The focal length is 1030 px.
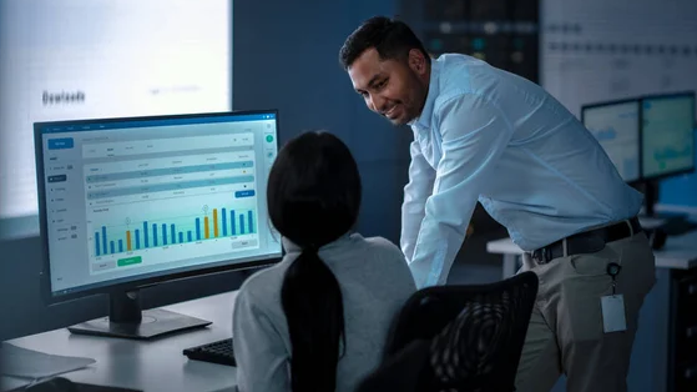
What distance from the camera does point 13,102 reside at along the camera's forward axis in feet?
9.43

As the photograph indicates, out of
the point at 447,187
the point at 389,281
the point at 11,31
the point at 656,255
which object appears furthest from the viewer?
the point at 656,255

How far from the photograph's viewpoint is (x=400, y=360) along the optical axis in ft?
5.24

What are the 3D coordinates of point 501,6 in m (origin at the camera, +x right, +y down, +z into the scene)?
(0.90, -1.11, 6.05)

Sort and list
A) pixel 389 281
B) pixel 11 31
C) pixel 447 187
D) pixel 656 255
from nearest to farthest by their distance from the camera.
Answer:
1. pixel 389 281
2. pixel 447 187
3. pixel 11 31
4. pixel 656 255

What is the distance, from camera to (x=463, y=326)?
1.78 m

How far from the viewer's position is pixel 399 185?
460 centimetres

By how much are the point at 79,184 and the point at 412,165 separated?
88 cm

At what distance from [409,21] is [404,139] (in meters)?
0.55

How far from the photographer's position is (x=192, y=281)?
10.9 feet

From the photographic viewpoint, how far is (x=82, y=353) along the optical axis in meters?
2.34

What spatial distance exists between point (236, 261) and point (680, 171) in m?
2.59

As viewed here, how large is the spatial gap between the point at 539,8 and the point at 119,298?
155 inches

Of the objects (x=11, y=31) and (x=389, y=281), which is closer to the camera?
(x=389, y=281)

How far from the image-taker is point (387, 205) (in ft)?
14.7

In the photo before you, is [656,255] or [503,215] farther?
[656,255]

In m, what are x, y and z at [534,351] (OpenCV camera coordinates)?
(0.49, 0.41, 2.72)

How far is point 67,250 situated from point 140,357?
30 centimetres

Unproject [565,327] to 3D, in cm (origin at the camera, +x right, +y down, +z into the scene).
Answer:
(56, 34, 265)

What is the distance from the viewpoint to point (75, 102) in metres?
3.05

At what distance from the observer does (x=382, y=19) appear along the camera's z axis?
247 cm

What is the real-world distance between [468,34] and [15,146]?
143 inches

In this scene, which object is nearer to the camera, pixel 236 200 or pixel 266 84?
pixel 236 200
